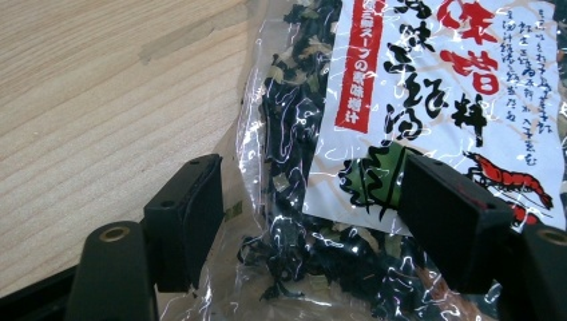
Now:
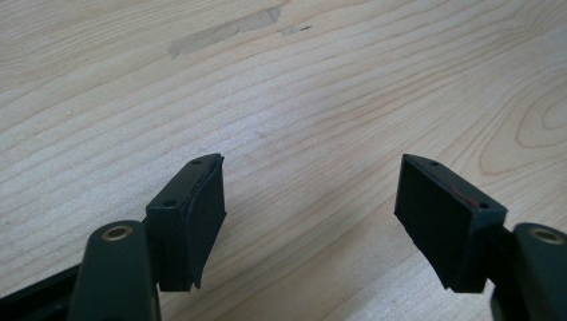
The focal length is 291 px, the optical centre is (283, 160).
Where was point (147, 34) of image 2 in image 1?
[115, 39]
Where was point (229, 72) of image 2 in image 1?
[206, 76]
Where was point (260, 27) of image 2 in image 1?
[237, 23]
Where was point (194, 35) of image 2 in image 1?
[166, 37]
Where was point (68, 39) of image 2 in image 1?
[29, 50]
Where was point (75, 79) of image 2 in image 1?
[40, 95]
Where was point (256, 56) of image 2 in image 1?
[234, 56]
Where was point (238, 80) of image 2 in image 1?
[216, 85]
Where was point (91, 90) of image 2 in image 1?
[59, 106]
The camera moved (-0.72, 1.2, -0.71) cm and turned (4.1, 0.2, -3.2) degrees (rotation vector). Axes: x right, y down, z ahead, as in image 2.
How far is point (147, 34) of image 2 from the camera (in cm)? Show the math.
Same point in image 1: (115, 39)
Lens distortion: small
With the camera's turn undone = (115, 39) rotated by (-4.1, -0.2, 3.2) degrees = (125, 54)
Parallax in x = 125 - 147 = -22 px
Pixels from centre = 125 - 283 = -158 px
Depth = (focal length * move right - pixels from centre * move ahead) / parallax = (291 * (-0.72) - (-158) * (-0.71)) / (-22) = (-209.52 - 112.18) / (-22) = -321.7 / (-22) = 14.6 cm
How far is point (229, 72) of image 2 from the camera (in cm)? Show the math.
Same point in image 1: (206, 76)
Lens distortion: small
With the camera's turn undone = (206, 76) rotated by (-4.1, -0.2, 3.2) degrees = (210, 94)
Parallax in y = 94 - 72 = 22 px
Pixels from centre = 94 - 160 = -66 px
Depth = (focal length * move down - pixels from centre * move ahead) / parallax = (291 * 1.2 - (-66) * (-0.71)) / 22 = (349.2 - 46.86) / 22 = 302.34 / 22 = 13.7 cm
